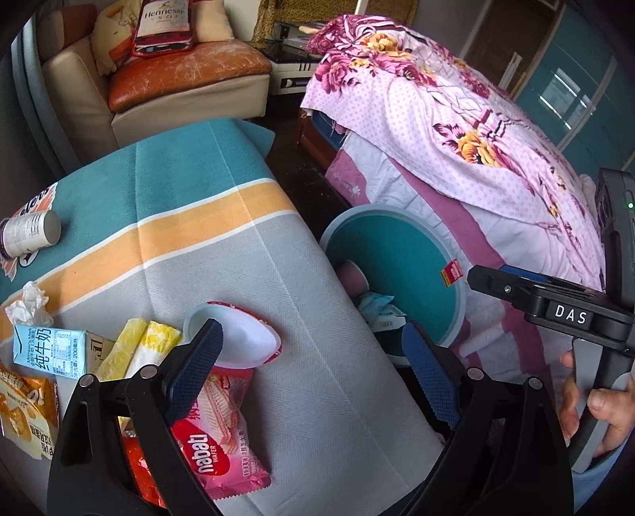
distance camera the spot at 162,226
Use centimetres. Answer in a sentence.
The spot at 162,226 is at a depth of 21 cm.

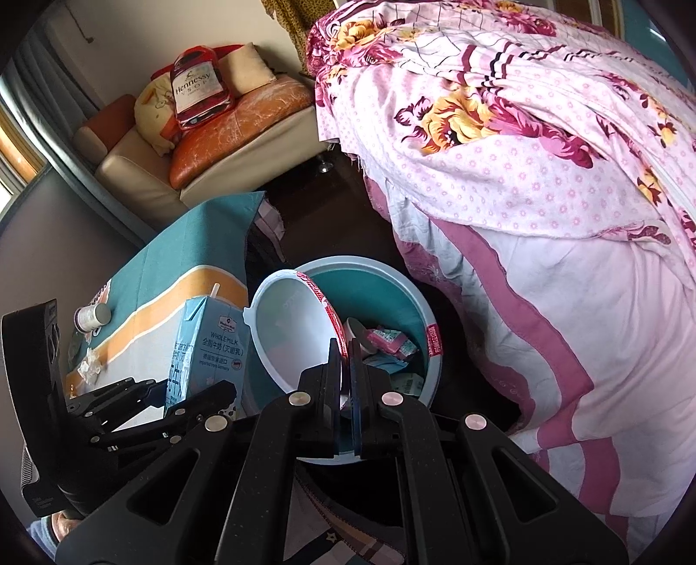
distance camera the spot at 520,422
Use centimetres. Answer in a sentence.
The spot at 520,422 is at a depth of 32 cm.

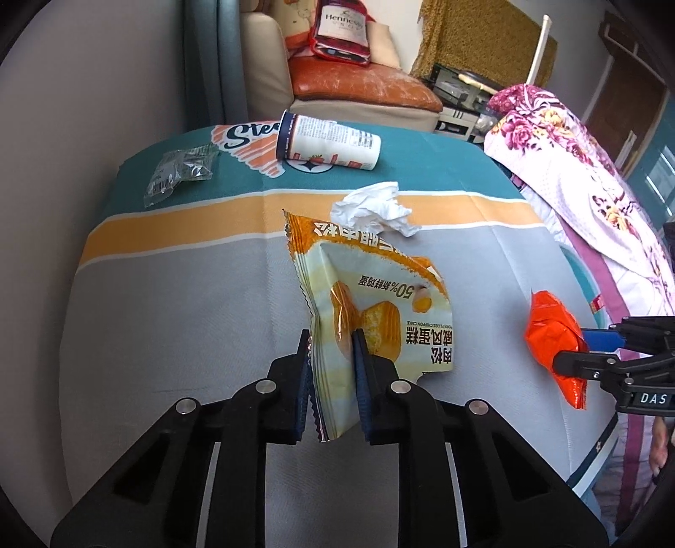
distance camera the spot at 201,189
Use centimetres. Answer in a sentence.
The spot at 201,189 is at a depth of 23 cm.

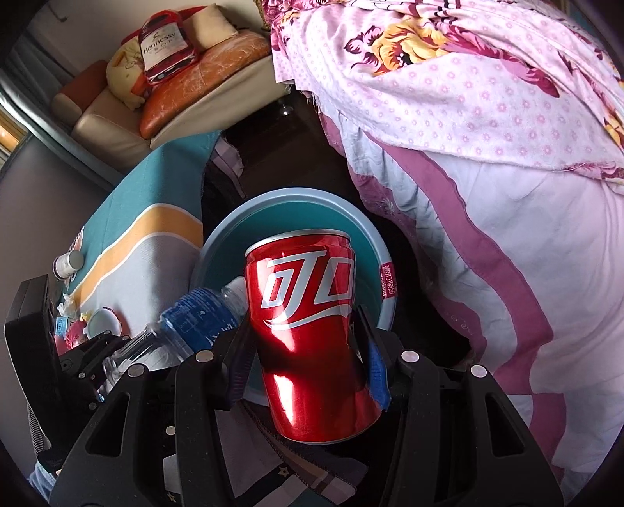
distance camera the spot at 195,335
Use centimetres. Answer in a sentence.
The spot at 195,335 is at a depth of 16 cm.

